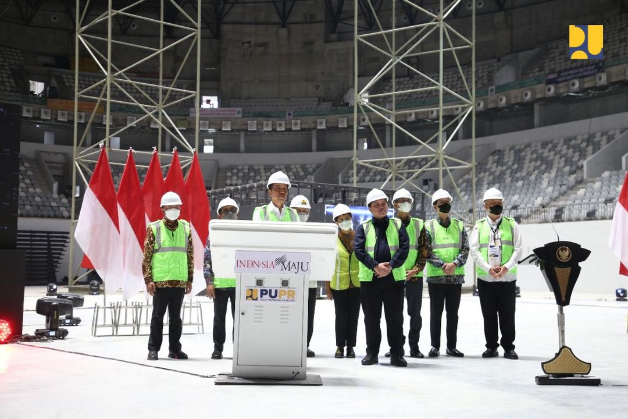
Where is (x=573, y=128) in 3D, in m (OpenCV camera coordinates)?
(12.01, -3.73, 32.03)

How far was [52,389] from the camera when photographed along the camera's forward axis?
4.86 metres

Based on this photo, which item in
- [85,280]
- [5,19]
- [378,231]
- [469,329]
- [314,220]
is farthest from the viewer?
[5,19]

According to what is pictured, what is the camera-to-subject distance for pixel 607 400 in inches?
179

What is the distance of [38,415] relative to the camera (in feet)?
13.1

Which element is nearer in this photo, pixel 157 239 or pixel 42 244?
pixel 157 239

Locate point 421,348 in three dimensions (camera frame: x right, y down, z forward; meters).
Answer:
(1.22, 1.57, 7.83)

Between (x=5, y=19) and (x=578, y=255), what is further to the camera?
(x=5, y=19)

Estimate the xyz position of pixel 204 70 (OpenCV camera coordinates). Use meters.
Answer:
(-6.50, -8.26, 40.97)

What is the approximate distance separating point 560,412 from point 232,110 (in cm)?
3635

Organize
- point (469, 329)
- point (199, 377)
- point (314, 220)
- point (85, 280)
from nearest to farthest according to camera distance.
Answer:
point (199, 377)
point (469, 329)
point (314, 220)
point (85, 280)

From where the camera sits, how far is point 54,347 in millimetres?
7496

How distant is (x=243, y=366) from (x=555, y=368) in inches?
94.3

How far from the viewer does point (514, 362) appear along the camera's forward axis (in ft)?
21.7

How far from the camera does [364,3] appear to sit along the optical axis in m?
38.6

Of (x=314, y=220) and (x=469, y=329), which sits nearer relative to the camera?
(x=469, y=329)

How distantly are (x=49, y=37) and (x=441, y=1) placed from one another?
26245 millimetres

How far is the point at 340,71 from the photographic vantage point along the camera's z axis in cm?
3997

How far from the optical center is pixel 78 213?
1352 inches

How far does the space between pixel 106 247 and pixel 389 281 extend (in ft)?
15.7

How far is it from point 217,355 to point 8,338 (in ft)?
8.66

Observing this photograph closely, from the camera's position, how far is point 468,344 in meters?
8.17

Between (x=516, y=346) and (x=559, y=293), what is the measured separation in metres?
2.67
